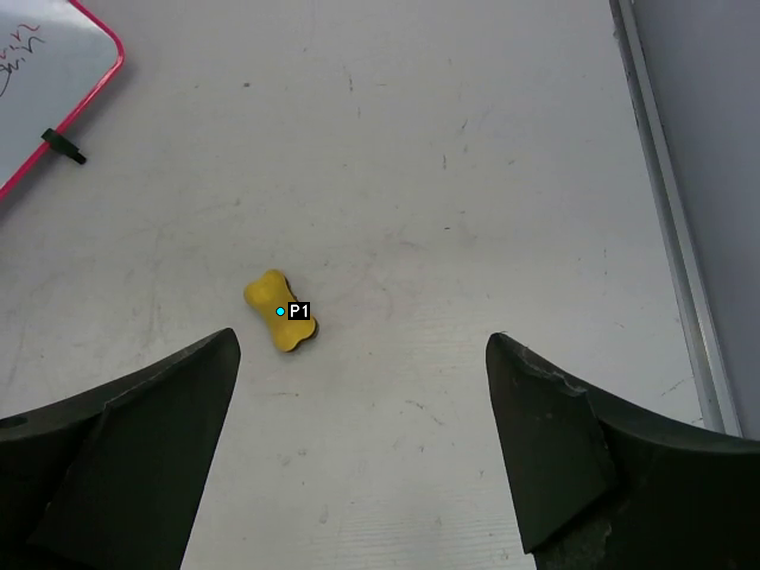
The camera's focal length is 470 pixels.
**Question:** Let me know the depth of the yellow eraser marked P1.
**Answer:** 401 millimetres.

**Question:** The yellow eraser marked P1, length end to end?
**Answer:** 68 millimetres.

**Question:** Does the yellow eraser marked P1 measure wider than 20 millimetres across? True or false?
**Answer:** True.

